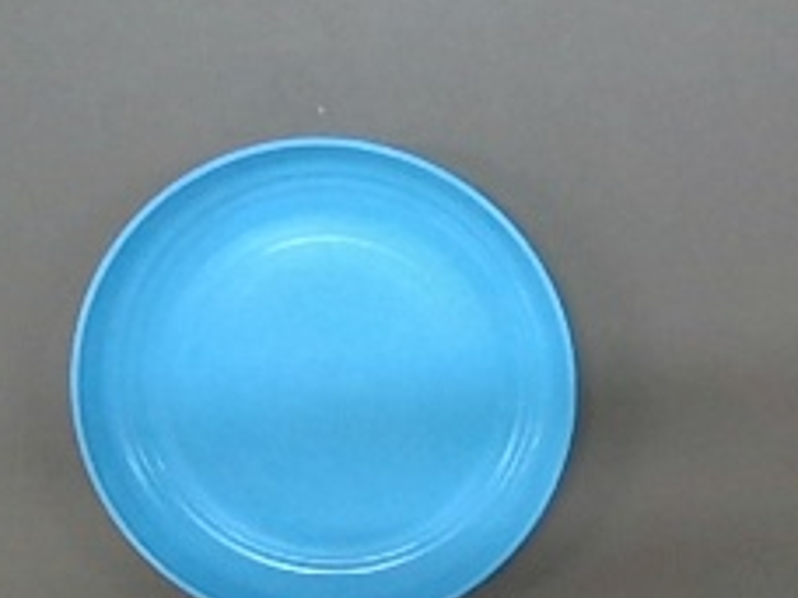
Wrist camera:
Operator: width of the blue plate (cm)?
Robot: It measures about 19.8 centimeters.
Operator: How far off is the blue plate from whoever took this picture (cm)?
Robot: Maybe 55.1 centimeters.
